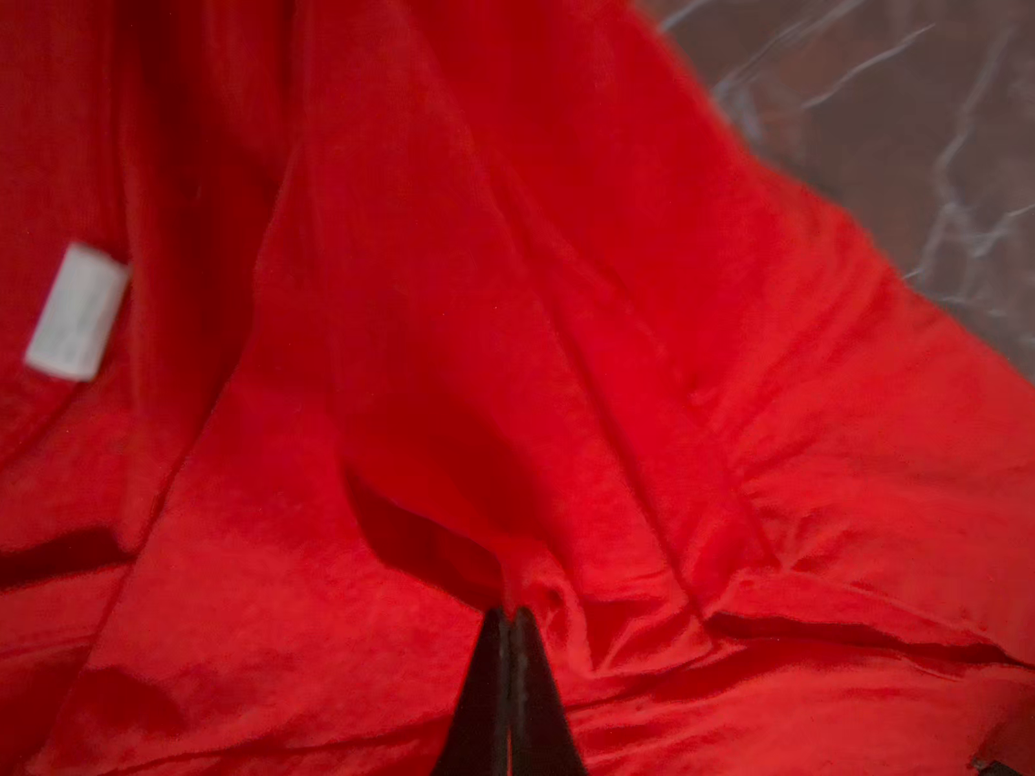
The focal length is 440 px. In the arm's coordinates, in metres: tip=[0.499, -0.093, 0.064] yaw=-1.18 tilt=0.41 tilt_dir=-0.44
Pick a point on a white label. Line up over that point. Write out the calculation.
White label: pixel (77, 313)
Spot straight below the gripper: (462, 535)
Error right in the picture ≈ -0.084 m
Error up in the picture ≈ 0.064 m
Picture right, in the arm's axes = (cos(yaw), sin(yaw)) = (cos(-1.18), sin(-1.18)) = (0.381, -0.925)
Picture up, in the arm's axes = (-sin(yaw), cos(yaw)) = (0.925, 0.381)
Move = error right × picture right + error up × picture up = -0.084 × (0.381, -0.925) + 0.064 × (0.925, 0.381) = (0.027, 0.102) m
Goal = tip + move = (0.499, -0.093) + (0.027, 0.102) = (0.526, 0.009) m
Distance to move = √(0.027² + 0.102²) = 0.106 m
Lined up before the move (within 0.02 m)? 0.106 ≥ 0.02, so no
